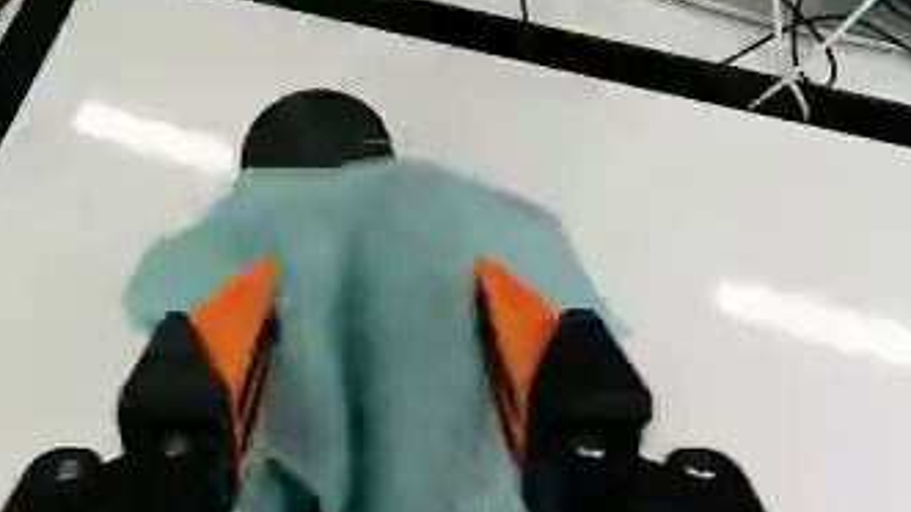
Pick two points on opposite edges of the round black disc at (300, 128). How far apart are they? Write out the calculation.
Physical span ≈ 8.1 cm
Edges: (246, 132), (384, 124)
Span in the image = √((384 - 246)² + (132 - 124)²) = 138 px
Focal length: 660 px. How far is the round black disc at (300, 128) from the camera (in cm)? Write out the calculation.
Distance = focal length · physical span / span in the image = 660 · 8.1 / 138 = 38.7 cm
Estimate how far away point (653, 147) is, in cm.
38.8
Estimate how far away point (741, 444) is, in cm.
32.8
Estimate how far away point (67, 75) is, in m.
0.399
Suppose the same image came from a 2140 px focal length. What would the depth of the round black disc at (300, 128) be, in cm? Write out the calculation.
Distance = focal length · physical span / span in the image = 2140 · 8.1 / 138 = 125.6 cm
